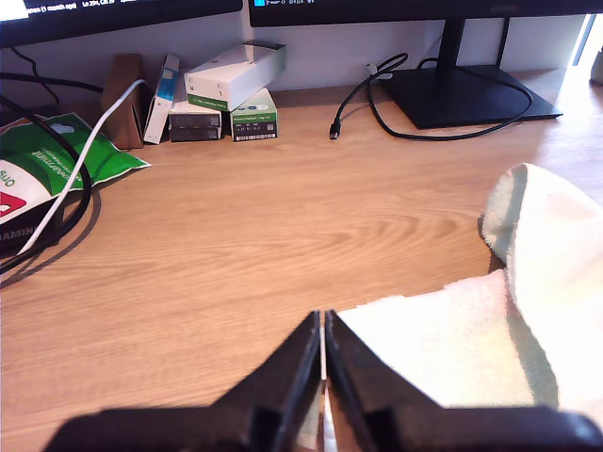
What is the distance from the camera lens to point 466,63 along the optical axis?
0.63m

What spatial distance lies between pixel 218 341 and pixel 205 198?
0.16 m

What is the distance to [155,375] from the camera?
0.24 metres

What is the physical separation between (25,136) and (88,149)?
7.8 centimetres

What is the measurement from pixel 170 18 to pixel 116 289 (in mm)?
249

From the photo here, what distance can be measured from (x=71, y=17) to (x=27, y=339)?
0.24m

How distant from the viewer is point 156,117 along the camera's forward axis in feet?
1.45

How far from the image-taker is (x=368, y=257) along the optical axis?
1.041ft

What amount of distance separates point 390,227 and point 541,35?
19.13 inches

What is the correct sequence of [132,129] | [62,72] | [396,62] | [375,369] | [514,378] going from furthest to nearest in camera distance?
1. [396,62]
2. [62,72]
3. [132,129]
4. [514,378]
5. [375,369]

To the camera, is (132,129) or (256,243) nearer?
(256,243)

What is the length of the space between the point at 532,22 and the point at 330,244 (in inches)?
20.40

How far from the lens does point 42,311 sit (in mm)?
275

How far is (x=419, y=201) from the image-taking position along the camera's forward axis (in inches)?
14.82

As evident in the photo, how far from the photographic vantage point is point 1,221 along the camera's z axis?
12.44 inches

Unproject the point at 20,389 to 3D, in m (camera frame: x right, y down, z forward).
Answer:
(-0.156, 0.086, 0.231)

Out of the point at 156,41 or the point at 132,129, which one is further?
the point at 156,41

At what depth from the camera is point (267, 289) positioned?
29.1 cm

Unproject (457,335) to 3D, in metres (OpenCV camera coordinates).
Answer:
(0.091, 0.063, 0.259)

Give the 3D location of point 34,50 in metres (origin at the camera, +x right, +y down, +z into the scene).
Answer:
(-0.313, -0.207, 0.488)

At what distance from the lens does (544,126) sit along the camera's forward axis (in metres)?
0.50

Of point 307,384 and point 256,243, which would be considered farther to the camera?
point 256,243

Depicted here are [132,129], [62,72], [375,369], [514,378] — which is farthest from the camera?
[62,72]
